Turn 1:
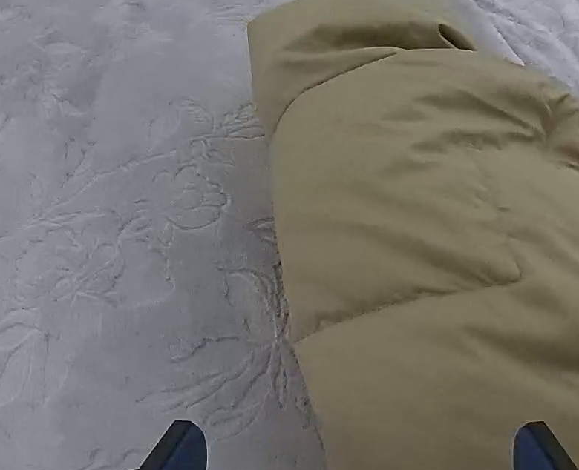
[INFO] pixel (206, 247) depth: 244mm
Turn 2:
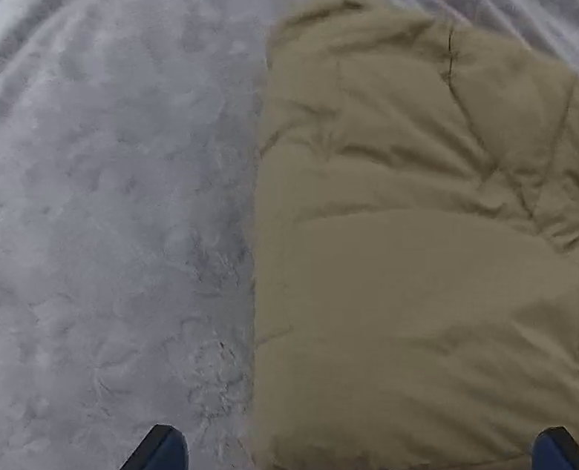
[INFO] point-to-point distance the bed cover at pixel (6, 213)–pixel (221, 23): 292mm
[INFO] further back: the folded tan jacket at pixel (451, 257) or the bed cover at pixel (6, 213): The bed cover
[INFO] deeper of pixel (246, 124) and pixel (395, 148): Pixel (246, 124)
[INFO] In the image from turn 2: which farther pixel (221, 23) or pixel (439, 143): Pixel (221, 23)
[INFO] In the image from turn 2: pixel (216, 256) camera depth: 323mm
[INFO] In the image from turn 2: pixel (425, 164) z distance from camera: 240mm
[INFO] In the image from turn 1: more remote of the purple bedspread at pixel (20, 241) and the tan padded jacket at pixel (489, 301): The purple bedspread
